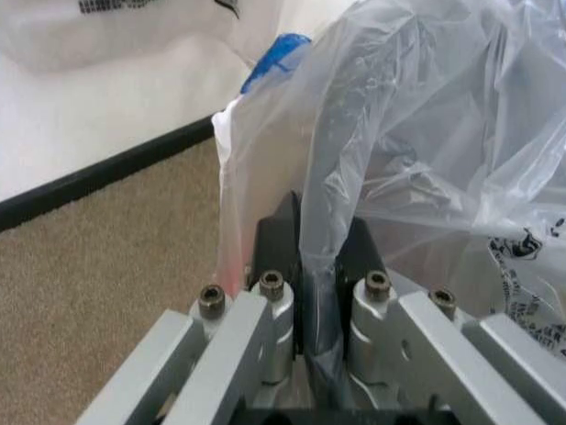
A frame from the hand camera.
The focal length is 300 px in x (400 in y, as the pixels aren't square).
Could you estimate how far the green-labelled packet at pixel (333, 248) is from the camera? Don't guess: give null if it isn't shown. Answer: null
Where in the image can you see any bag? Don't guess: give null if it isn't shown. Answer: (419, 155)
